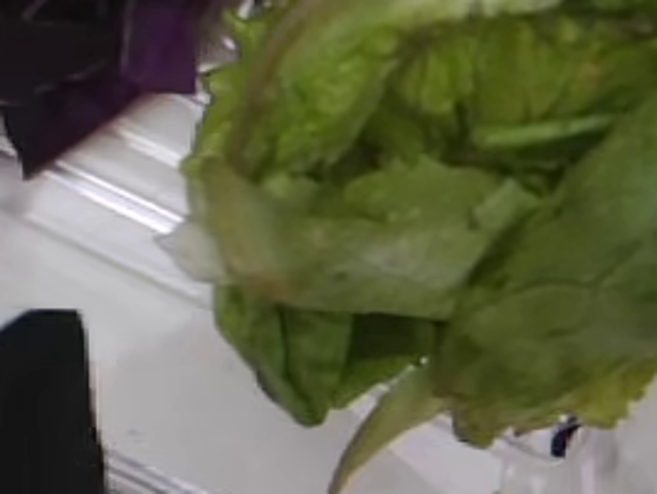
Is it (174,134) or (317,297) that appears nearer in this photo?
(317,297)

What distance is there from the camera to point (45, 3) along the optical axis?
176 mm

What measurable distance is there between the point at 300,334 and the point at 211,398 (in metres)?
0.04

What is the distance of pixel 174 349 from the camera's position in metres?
0.22

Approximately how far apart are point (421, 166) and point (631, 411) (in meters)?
0.07

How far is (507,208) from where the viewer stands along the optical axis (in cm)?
16.0

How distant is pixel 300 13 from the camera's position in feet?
0.55

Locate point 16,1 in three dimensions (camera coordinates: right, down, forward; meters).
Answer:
(-0.044, -0.035, 0.177)

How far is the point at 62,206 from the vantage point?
21.2cm

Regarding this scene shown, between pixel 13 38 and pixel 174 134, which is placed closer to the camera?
pixel 13 38

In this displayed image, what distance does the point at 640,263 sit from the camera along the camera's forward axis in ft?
0.49

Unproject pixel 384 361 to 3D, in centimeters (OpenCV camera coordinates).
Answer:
(0.8, 1.7, 18.3)

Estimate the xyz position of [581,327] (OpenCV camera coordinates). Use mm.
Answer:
(33, 11, 159)

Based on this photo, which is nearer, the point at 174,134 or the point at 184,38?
the point at 184,38

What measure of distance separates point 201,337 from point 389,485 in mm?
41

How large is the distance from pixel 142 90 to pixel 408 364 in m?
0.06

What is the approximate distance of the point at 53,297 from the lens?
0.22m

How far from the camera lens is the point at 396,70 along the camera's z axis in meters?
0.17

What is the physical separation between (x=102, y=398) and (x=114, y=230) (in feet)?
0.10

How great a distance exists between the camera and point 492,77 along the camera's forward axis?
165mm

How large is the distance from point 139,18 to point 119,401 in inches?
2.84
